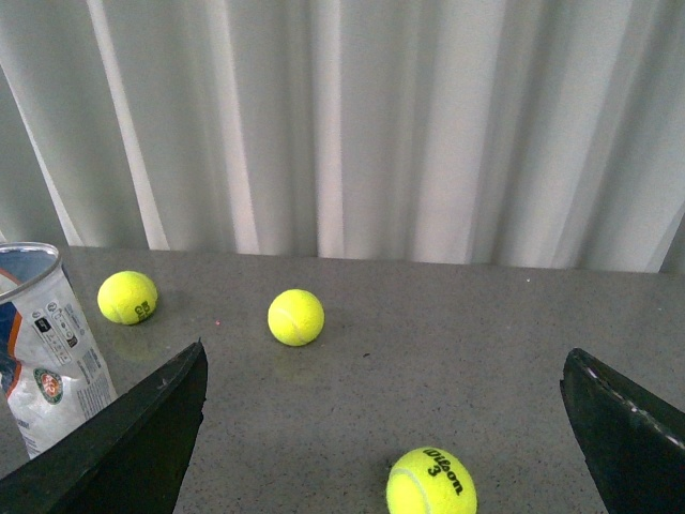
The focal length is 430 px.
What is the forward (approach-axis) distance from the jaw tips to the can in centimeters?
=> 12.6 cm
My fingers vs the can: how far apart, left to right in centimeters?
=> Left: 19.8 cm
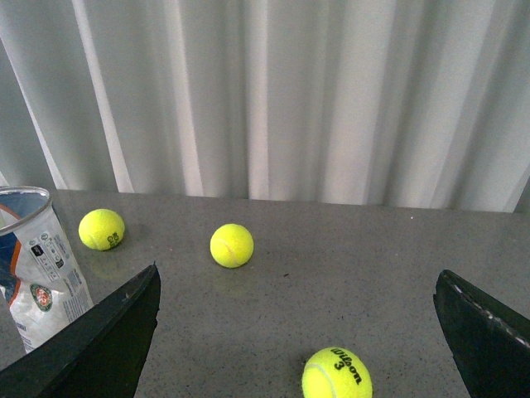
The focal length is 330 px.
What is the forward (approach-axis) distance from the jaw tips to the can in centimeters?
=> 11.1 cm
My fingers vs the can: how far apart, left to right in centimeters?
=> Left: 18.0 cm
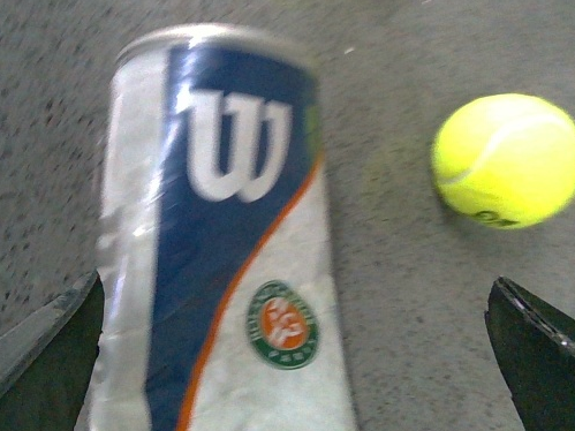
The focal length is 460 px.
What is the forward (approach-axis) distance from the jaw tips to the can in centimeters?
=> 1.4 cm
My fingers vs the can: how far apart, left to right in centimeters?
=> Left: 1.7 cm
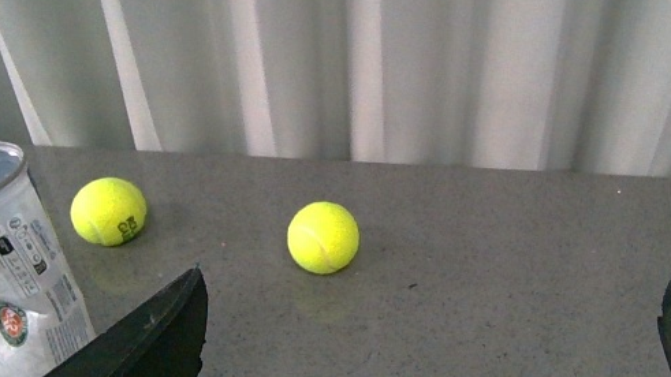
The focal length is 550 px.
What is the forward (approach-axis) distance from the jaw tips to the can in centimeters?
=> 11.6 cm
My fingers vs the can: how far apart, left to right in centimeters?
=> Left: 18.6 cm
